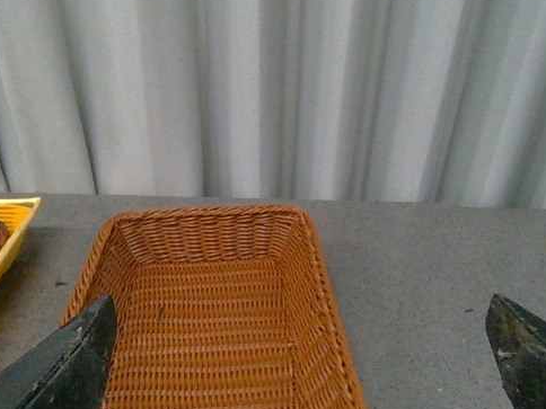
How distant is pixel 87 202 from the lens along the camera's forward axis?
0.70 m

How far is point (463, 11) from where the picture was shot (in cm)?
56.7

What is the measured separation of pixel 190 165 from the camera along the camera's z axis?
0.70m

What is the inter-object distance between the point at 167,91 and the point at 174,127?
56 millimetres

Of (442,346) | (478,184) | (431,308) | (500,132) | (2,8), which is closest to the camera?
(442,346)

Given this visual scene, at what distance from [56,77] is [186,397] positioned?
1.555ft

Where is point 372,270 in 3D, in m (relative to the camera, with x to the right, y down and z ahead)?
(0.124, 0.083, 0.566)

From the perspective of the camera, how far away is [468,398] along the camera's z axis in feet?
1.34

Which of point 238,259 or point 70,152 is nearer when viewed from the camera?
point 238,259

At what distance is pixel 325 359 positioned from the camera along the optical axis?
373mm

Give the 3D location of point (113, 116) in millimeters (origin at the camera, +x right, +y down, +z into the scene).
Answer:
(-238, -131, 659)

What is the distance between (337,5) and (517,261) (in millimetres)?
404

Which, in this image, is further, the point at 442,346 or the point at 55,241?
the point at 55,241

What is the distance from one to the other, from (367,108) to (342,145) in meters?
0.07

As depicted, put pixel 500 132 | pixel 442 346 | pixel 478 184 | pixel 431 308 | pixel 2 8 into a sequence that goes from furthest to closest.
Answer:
1. pixel 478 184
2. pixel 500 132
3. pixel 2 8
4. pixel 431 308
5. pixel 442 346

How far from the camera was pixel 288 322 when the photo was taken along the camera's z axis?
0.46m

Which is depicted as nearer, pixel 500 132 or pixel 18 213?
pixel 18 213

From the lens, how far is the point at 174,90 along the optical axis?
629mm

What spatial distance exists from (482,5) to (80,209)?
0.64 meters

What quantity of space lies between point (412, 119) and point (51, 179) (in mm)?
566

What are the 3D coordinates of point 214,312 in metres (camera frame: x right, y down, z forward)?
(-0.062, 0.115, 0.475)

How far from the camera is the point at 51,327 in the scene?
467 mm

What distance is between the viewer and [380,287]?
0.54 m
